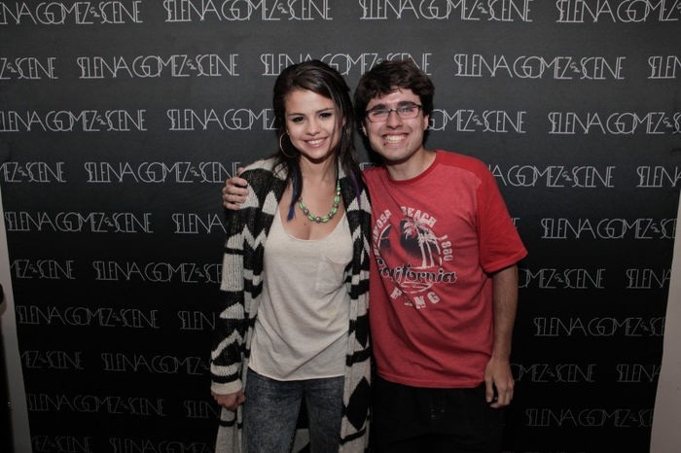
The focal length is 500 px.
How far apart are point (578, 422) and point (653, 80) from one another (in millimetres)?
1445

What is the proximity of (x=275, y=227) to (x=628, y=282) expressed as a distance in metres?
1.51

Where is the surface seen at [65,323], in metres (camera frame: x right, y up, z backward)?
(-1.23, -0.43, -2.26)

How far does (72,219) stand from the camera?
217cm

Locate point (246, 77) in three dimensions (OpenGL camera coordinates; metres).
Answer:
(-0.38, 0.60, -2.01)

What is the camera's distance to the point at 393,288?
162 cm

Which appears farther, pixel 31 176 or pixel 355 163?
pixel 31 176

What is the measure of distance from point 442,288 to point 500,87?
0.89 meters

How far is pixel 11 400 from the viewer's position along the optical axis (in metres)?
2.34

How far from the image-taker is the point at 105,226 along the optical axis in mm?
2168

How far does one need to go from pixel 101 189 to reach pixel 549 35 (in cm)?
191

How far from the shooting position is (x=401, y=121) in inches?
60.1

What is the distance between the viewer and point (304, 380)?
1614mm

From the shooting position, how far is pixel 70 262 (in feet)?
7.25

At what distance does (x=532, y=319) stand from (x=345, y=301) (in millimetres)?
951

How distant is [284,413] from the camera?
64.7 inches

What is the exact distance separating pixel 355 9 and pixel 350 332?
48.4 inches

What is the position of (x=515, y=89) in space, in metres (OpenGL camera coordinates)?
(0.68, 0.53, -1.97)

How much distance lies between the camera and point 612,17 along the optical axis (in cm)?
191

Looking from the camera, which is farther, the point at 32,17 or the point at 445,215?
the point at 32,17
